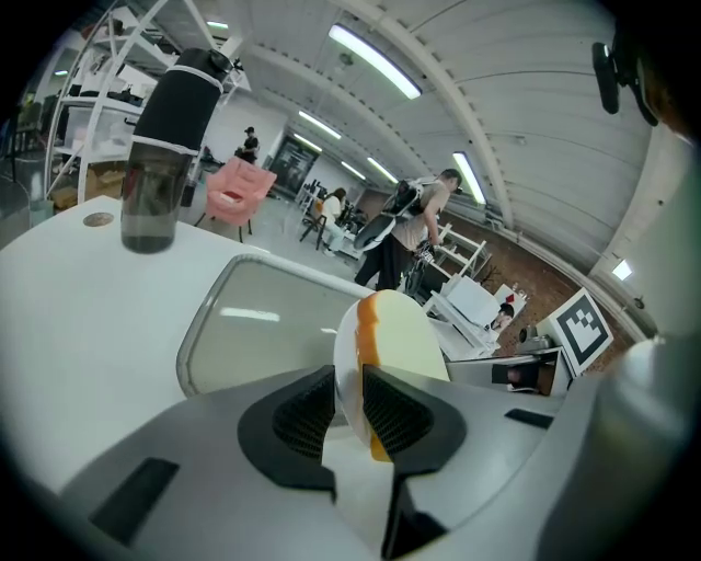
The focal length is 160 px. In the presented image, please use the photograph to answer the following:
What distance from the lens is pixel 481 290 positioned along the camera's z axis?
1068mm

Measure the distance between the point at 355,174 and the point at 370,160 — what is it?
101.9 centimetres

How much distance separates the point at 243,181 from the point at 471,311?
2.734 m

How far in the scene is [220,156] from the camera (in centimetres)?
363.1

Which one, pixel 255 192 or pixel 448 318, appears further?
pixel 255 192

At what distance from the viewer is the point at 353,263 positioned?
3.728m

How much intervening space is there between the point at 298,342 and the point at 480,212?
4423 millimetres

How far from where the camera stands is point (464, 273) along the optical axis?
10.561 ft

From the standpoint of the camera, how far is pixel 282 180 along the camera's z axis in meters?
4.929

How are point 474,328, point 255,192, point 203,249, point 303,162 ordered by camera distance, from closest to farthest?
point 203,249
point 474,328
point 255,192
point 303,162

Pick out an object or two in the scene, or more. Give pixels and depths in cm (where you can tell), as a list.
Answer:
- plate (344,356)
- bread (412,340)
- pink chair (237,187): 159.7 cm

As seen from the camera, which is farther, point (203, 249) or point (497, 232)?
point (497, 232)

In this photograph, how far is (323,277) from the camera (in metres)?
0.376

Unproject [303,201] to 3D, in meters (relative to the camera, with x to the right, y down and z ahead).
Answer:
(-1.663, -2.868, 5.482)

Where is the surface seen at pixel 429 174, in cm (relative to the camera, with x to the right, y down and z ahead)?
(200.8, -268.8, 352.9)

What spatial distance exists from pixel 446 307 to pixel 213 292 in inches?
52.52

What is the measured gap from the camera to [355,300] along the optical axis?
1.242ft

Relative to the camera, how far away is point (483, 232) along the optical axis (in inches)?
125.93
